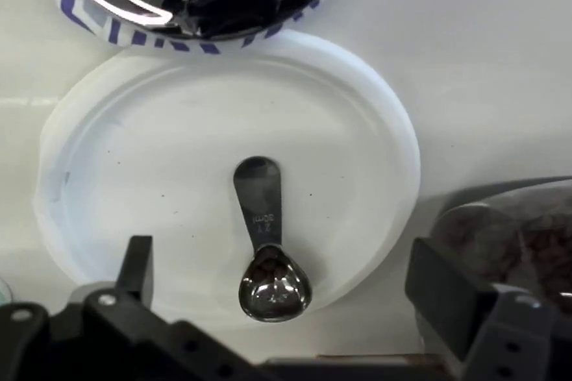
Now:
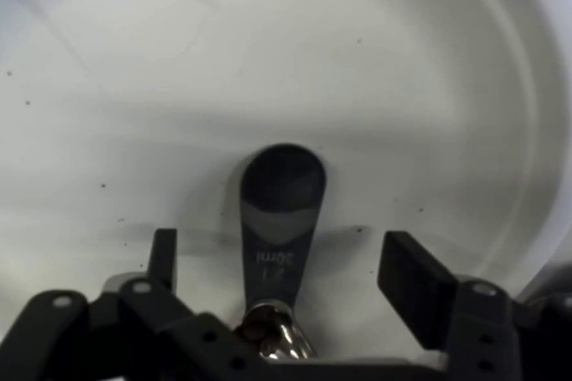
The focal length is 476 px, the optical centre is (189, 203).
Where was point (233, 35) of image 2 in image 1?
[210, 113]
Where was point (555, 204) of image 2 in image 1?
[408, 160]
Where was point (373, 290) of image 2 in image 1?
[330, 226]
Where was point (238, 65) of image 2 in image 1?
[216, 125]
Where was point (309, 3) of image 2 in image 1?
[242, 92]
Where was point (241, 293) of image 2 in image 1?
[250, 241]
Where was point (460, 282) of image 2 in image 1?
on the gripper
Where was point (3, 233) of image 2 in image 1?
[117, 230]
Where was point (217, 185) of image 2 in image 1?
[222, 184]
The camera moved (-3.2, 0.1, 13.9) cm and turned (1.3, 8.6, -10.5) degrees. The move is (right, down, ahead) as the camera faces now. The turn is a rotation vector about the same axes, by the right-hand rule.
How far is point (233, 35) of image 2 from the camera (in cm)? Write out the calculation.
Same point in image 1: (210, 113)
Lens distortion: small
Without the rotation = (210, 113) rotated by (-1.3, -8.6, 10.5) degrees = (154, 123)
Disparity in y = 123 - 35 = 88 px
Pixels from centre = 123 - 203 = -80 px
Depth = (focal length · move down - pixels from centre · move ahead) / disparity = (476 · 0.1 - (-80) · 13.9) / 88 = (47.6 - (-1112)) / 88 = 1159.6 / 88 = 13.2 cm
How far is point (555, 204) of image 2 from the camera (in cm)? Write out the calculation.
Same point in image 1: (408, 160)
Lens distortion: small
Without the rotation = (408, 160) rotated by (-1.3, -8.6, 10.5) degrees = (330, 205)
Disparity in x = 330 - 555 = -225 px
Pixels from centre = 330 - 189 = 141 px
Depth = (focal length · move right - pixels from centre · move ahead) / disparity = (476 · (-3.2) - 141 · 13.9) / (-225) = (-1523.2 - 1959.9) / (-225) = -3483.1 / (-225) = 15.5 cm
